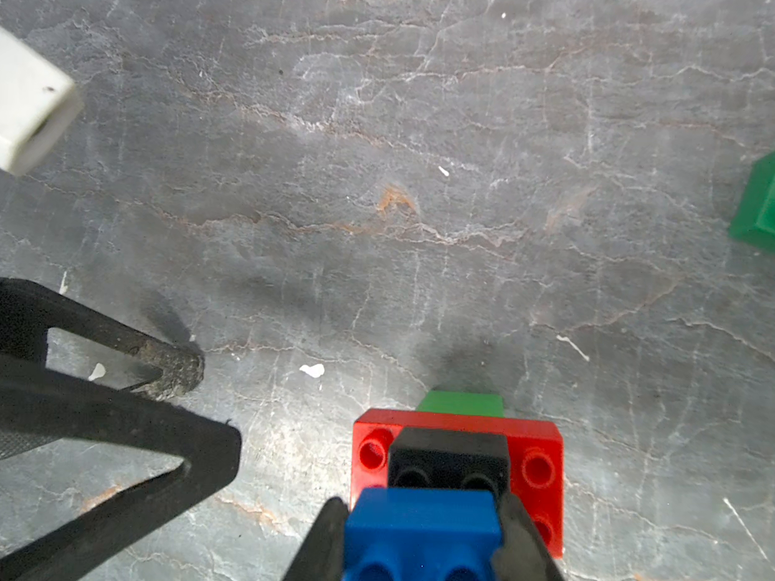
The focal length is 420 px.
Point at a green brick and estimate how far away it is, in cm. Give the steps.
Position in the image: (451, 399)
Endpoints: (422, 400), (502, 406)
Span in pixels = sqrt((502 - 422)**2 + (406 - 400)**2) = 80 px
Physical span ~ 3.1 cm
Distance = focal length * physical span / span in pixels = 420 * 3.1 / 80 = 16.3 cm
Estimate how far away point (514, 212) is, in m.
0.185
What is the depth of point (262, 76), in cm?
21.0
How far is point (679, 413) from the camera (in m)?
0.168
